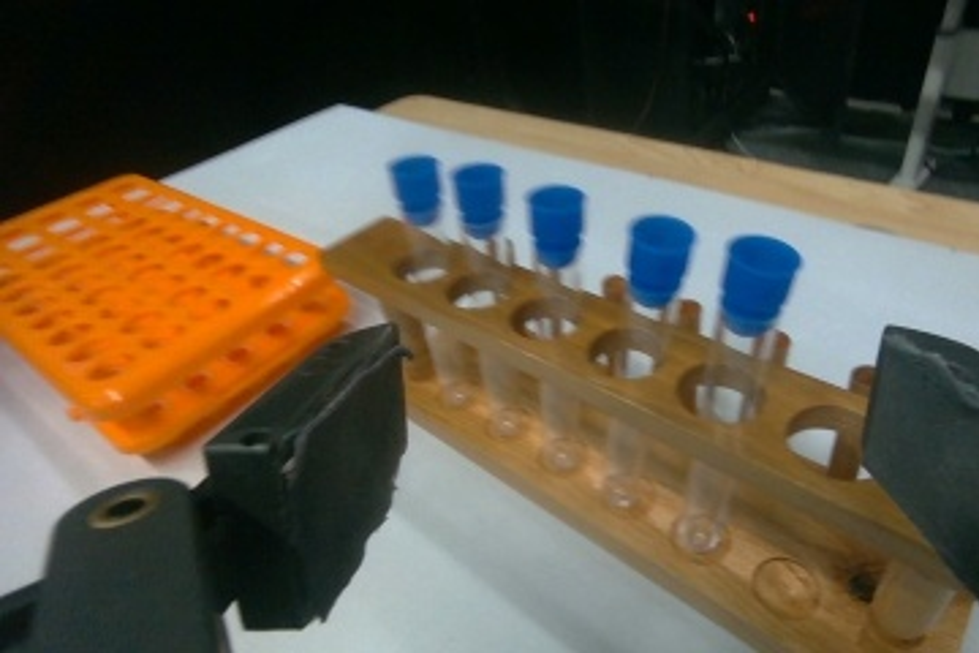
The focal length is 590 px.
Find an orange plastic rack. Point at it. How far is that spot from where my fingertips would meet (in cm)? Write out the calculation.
Where the fingertips would meet: at (622, 360), depth ≈ 11.2 cm
Orange plastic rack: at (169, 303), depth ≈ 28.4 cm
Forward = object depth - fingertip depth = 28.4 - 11.2 = 17.2 cm
Right of the fingertips ≈ -20.5 cm
Down from the fingertips ≈ -1.7 cm
Total distance = sqrt(forward^2 + right^2 + down^2) = sqrt(17.2^2 + (-20.5)^2 + (-1.7)^2) = 26.8 cm
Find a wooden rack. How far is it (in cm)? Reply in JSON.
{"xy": [828, 578], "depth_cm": 18.5}
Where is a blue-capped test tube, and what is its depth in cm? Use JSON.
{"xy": [762, 265], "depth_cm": 13.5}
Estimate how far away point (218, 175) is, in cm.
52.8
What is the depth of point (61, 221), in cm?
37.3
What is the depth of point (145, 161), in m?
1.094
